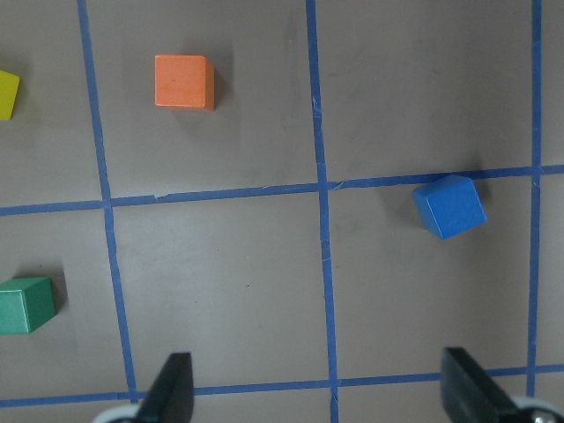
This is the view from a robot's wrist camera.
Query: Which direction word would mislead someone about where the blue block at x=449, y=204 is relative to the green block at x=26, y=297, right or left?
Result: Left.
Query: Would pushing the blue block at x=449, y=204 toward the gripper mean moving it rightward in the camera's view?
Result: No.
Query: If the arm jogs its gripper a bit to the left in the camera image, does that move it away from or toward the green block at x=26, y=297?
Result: Toward.
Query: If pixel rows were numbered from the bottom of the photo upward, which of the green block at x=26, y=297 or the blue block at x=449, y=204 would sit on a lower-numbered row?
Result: The green block.
